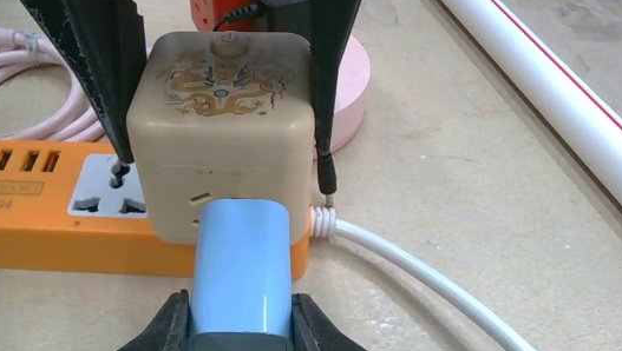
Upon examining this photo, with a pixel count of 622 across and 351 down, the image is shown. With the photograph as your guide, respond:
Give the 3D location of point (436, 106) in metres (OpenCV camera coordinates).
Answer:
(0.070, -0.039, 0.303)

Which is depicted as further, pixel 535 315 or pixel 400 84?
pixel 400 84

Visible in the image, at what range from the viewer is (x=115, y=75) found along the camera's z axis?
15.0cm

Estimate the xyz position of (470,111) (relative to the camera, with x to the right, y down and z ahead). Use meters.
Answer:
(0.088, -0.036, 0.302)

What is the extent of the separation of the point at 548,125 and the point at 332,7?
207mm

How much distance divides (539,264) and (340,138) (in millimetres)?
107

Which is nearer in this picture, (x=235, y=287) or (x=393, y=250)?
(x=235, y=287)

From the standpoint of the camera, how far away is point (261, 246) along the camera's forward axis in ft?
0.444

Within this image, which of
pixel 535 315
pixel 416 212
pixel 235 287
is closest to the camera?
pixel 235 287

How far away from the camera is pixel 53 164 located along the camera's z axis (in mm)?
213

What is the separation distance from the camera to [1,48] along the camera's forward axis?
296 millimetres

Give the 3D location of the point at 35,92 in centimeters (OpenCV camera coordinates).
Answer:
(-16.1, -4.9, 28.4)

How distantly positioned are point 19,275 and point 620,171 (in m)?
0.274

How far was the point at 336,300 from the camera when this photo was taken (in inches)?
8.37

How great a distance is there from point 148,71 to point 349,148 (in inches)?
5.35

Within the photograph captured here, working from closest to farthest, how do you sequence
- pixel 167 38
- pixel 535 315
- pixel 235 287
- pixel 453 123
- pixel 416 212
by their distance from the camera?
pixel 235 287
pixel 167 38
pixel 535 315
pixel 416 212
pixel 453 123

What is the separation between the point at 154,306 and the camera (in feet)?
0.664

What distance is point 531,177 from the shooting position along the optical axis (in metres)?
0.270

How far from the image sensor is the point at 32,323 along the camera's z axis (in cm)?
19.2

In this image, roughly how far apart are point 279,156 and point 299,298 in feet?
0.137

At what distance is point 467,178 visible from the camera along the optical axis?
266 mm

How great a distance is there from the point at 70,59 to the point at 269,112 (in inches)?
2.32
